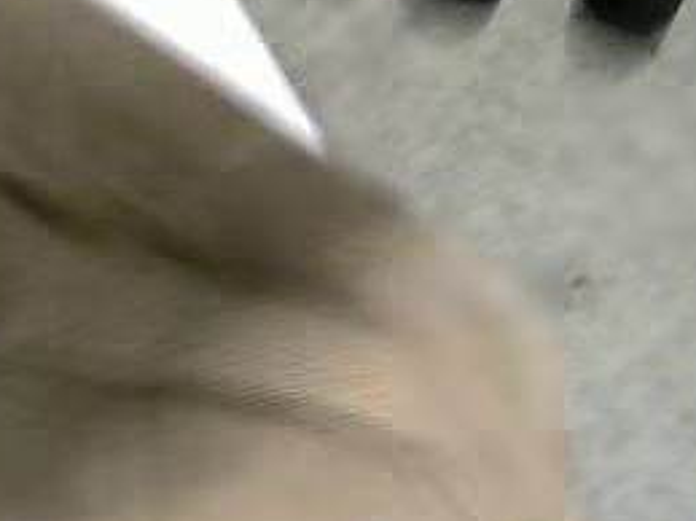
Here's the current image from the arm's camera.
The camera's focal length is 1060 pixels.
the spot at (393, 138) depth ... 59 centimetres
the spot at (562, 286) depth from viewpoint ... 55 centimetres
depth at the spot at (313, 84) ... 61 centimetres
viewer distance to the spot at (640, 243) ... 54 centimetres
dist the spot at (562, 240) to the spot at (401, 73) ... 13 centimetres
